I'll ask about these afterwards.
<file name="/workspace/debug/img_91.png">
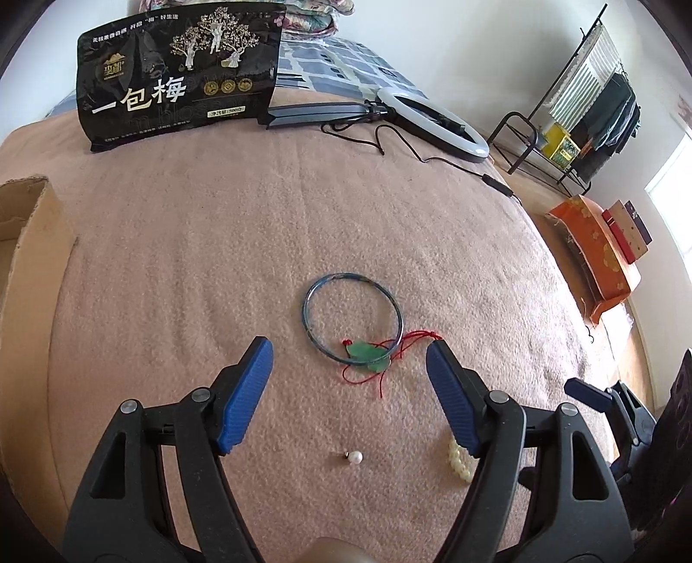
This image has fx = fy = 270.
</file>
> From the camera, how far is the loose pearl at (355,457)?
5.0 inches.
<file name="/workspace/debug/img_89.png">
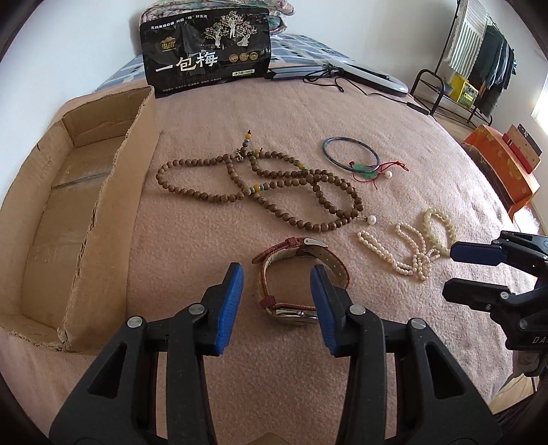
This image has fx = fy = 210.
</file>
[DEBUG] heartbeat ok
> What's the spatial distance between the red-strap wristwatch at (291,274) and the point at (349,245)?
2.1 inches.
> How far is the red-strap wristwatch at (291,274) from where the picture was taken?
5.7 inches.
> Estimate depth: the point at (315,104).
11.9 inches.
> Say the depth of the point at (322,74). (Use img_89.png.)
15.2 inches.
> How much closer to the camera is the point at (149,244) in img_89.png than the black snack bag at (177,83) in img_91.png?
1.6 inches.
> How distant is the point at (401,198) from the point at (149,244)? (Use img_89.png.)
9.7 inches.
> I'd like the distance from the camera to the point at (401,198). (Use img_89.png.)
7.9 inches.
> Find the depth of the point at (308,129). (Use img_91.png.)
11.6 inches.
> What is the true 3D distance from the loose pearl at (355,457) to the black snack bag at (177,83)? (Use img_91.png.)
14.2 inches.
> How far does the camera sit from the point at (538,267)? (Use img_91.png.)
12.1 inches.
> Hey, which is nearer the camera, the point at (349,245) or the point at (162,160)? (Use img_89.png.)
The point at (349,245).
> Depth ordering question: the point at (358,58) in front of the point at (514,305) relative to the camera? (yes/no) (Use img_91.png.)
No.
